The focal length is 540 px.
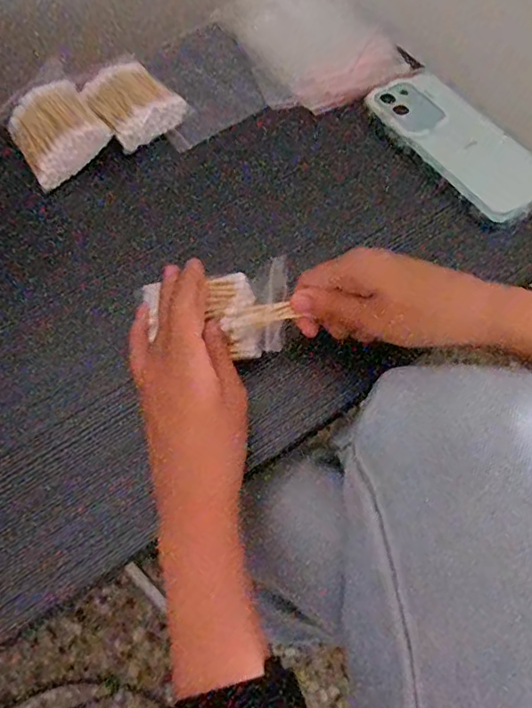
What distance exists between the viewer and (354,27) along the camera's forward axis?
1.568 ft

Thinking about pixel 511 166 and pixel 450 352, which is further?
pixel 511 166

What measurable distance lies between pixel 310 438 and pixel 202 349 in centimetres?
9.0

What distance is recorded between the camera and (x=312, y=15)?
0.48 metres

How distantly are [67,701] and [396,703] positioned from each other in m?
0.61

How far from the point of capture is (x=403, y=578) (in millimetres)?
262

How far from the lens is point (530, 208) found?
402mm

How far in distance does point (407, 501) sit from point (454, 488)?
0.02 metres

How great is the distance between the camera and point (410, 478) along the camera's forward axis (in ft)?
0.86

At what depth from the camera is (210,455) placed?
288 mm

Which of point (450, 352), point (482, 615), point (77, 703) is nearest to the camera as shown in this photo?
point (482, 615)

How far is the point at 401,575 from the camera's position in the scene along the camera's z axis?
0.863ft

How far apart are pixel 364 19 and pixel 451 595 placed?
474 millimetres

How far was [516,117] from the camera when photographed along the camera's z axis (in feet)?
1.96

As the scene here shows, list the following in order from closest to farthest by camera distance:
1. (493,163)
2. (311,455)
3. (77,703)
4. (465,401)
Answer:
(465,401)
(311,455)
(493,163)
(77,703)

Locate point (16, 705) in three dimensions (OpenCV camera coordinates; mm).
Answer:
(-316, 447, 686)

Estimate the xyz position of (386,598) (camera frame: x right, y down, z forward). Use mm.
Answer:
(61, 124, 269)

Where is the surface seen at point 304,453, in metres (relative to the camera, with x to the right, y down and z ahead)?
(0.024, 0.062, 0.334)

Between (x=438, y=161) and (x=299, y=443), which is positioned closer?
(x=299, y=443)

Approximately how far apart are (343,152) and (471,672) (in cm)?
38.1

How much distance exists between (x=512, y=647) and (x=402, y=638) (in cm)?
5.2

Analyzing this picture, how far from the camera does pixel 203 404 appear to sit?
0.29 meters
